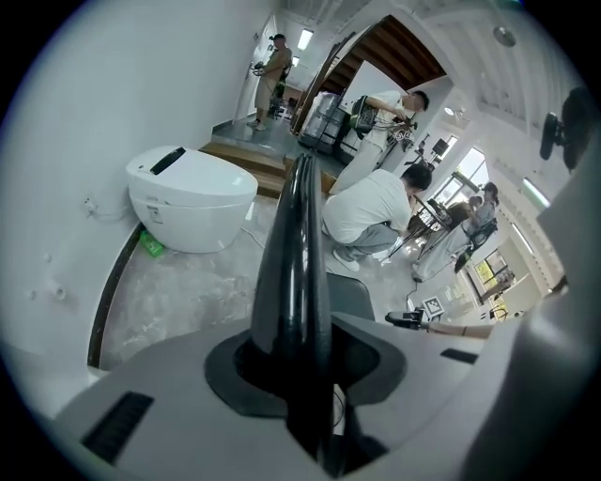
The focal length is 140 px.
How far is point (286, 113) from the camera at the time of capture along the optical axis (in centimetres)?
428.2

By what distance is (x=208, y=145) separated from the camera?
131.6 cm

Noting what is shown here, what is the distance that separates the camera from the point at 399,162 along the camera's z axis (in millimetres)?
1998

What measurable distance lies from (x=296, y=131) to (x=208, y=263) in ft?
11.248

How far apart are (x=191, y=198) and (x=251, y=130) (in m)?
2.362

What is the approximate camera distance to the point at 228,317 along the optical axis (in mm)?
650

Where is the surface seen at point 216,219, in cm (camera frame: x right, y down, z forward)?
(-41.6, -10.9, 61.8)

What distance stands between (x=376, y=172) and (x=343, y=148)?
1.976m

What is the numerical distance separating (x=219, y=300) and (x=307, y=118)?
3072 mm

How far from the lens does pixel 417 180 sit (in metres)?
0.816

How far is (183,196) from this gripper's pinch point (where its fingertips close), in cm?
64.7

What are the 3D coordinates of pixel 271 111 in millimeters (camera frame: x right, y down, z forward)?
(-1156, -4853, 4105)

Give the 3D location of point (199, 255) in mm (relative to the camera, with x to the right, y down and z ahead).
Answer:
(-659, 84, 787)

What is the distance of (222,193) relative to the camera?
0.545 meters

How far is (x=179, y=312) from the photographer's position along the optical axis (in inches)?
21.61

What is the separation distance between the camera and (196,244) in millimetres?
710

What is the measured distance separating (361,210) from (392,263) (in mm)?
1195

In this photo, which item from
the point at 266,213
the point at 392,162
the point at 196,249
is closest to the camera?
the point at 196,249

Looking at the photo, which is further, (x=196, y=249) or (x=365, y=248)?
(x=365, y=248)

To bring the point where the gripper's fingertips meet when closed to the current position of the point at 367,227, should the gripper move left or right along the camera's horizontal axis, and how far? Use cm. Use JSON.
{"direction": "right", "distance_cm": 45.9}

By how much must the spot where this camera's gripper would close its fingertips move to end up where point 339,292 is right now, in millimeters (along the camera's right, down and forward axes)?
(135, 147, 422)

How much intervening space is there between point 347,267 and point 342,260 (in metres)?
0.081

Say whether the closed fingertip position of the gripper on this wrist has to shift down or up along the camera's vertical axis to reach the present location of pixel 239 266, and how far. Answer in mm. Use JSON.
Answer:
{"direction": "down", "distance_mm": 104}

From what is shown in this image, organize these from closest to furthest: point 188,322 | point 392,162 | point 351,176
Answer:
1. point 188,322
2. point 351,176
3. point 392,162

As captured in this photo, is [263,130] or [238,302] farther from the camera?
[263,130]

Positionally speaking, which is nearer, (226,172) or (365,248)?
(226,172)

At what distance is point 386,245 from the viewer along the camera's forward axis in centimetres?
102.7
